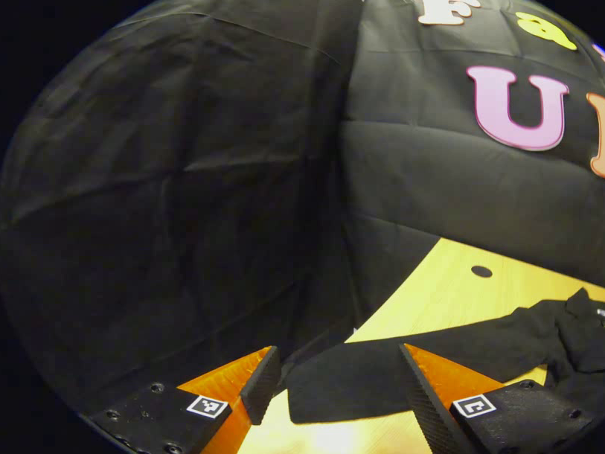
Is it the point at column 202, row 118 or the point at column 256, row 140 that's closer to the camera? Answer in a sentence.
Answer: The nearer one is the point at column 202, row 118.
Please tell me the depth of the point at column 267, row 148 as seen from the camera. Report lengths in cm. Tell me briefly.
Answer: Estimated at 50.3 cm.
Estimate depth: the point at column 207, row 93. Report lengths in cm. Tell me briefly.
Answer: Roughly 34.5 cm.
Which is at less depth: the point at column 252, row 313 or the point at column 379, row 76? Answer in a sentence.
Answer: That's the point at column 252, row 313.
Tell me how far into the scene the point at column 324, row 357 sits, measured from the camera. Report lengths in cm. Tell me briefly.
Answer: Looks like 25.4 cm.
